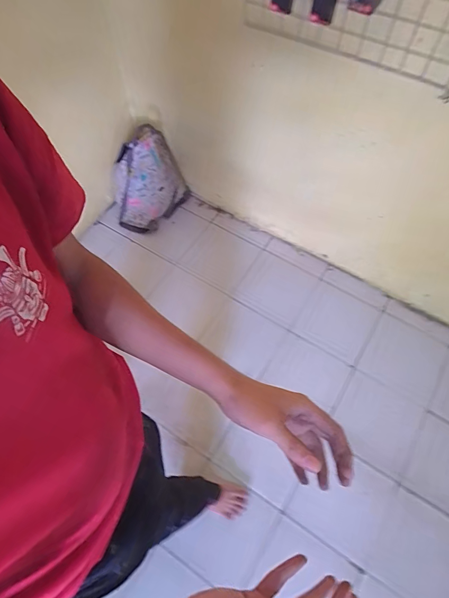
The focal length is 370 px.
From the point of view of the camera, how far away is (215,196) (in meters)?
1.73

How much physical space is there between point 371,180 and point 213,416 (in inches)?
38.99

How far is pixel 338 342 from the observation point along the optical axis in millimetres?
1513

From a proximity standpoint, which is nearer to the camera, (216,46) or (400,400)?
(216,46)

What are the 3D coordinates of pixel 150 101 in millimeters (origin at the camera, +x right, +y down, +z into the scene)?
(-298, -791, 1481)

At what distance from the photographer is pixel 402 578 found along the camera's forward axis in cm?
113.9

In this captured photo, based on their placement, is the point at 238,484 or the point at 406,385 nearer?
the point at 238,484

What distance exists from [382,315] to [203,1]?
129.0 centimetres

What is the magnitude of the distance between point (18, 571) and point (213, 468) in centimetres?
104.6

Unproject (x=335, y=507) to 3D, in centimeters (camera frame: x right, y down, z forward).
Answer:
(37.6, 70.5, 125.1)

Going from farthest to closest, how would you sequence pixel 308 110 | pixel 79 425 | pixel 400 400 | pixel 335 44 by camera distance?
1. pixel 400 400
2. pixel 308 110
3. pixel 335 44
4. pixel 79 425

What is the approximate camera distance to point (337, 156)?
1.26 m

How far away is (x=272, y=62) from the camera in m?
1.08

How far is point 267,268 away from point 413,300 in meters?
0.62

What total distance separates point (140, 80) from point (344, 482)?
154.9 cm

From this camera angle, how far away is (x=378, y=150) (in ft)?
3.77

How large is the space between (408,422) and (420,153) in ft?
3.07

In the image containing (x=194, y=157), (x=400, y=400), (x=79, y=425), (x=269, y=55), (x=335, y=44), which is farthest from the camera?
(x=194, y=157)

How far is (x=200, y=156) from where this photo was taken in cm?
159.9

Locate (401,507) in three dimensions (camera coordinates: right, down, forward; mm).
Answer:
(587, 693, 1229)

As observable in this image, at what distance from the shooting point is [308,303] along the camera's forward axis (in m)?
1.60

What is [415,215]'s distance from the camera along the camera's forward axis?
124.8 cm
